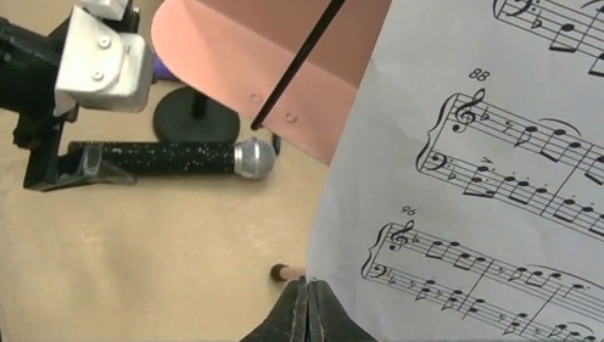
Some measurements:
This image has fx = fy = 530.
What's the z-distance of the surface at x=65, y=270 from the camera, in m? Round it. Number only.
0.55
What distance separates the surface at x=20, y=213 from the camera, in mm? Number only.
571
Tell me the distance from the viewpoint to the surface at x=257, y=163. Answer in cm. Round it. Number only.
63
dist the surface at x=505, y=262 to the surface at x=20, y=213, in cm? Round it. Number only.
56
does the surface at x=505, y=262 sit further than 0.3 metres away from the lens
no
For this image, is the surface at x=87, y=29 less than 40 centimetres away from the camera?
yes
